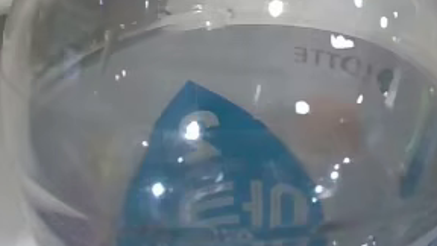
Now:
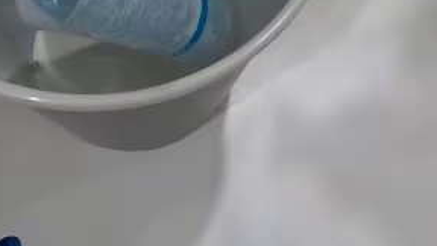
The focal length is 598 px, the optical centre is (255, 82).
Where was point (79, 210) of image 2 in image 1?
out of view
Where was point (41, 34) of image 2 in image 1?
out of view
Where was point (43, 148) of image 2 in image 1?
out of view
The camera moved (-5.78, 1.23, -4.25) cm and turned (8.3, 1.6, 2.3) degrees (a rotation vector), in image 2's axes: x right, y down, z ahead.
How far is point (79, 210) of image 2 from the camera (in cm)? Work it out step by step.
In image 1: out of view, so can't triangulate
Depth: about 42.5 cm
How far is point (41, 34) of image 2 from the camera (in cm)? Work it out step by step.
In image 1: out of view, so can't triangulate
Depth: about 45.7 cm
